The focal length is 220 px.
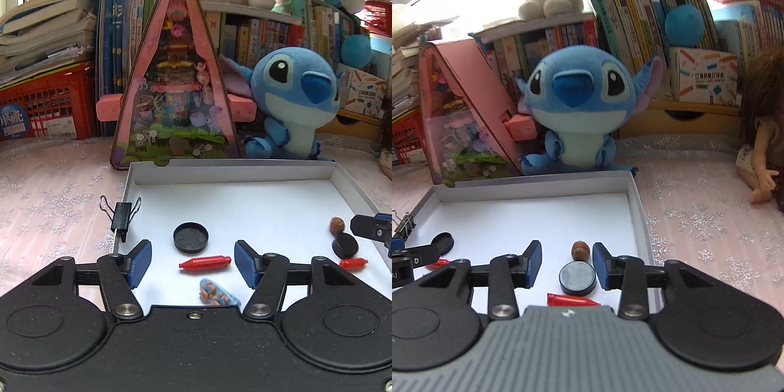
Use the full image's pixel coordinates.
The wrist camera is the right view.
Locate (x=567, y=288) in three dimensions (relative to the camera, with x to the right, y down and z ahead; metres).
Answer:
(-0.016, 0.081, 0.185)

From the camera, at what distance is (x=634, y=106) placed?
28.0 centimetres

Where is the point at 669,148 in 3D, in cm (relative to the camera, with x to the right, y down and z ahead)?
(14.0, -8.0, 35.8)

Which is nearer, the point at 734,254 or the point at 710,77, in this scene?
the point at 734,254

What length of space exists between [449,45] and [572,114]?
209 millimetres

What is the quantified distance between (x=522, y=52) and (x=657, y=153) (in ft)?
0.990

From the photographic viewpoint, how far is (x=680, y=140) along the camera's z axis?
35.7cm

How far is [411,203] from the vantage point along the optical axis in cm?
31.4

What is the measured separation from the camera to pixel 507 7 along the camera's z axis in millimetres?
391

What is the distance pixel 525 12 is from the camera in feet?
0.995

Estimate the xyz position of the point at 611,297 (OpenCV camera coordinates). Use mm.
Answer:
(22, 90, 185)

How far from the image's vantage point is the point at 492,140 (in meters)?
0.291

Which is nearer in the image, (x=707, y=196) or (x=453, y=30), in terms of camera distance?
(x=707, y=196)

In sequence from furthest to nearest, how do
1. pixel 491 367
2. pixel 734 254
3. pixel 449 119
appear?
1. pixel 449 119
2. pixel 734 254
3. pixel 491 367

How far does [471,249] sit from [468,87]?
0.712ft

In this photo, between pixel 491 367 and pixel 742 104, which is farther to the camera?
pixel 742 104

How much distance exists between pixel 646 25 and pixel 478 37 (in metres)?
0.304

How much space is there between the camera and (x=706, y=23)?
0.939ft

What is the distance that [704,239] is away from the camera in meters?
0.225

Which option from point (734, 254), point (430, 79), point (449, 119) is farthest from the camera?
point (449, 119)

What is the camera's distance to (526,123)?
1.009 feet

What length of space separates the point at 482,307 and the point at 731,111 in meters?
0.466

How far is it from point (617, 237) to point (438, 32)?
1.529ft
